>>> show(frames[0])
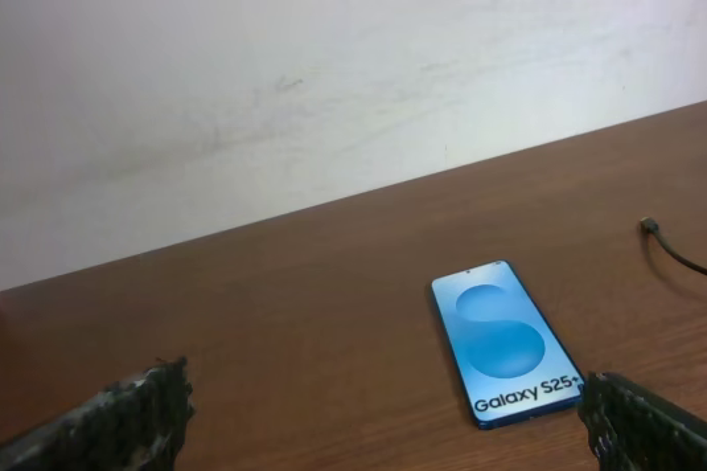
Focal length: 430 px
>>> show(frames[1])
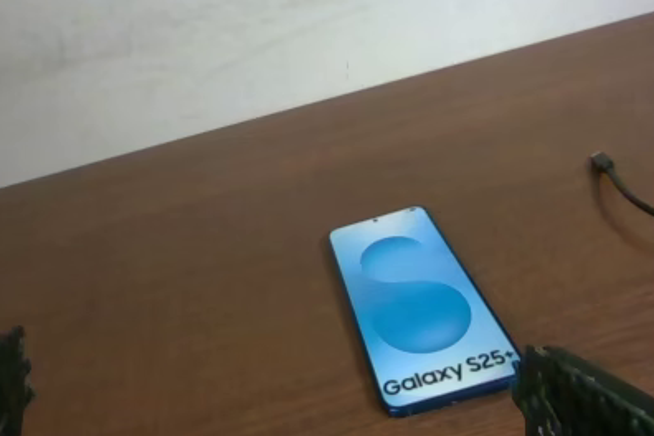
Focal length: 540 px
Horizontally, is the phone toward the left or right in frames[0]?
right
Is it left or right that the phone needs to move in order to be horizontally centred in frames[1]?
left
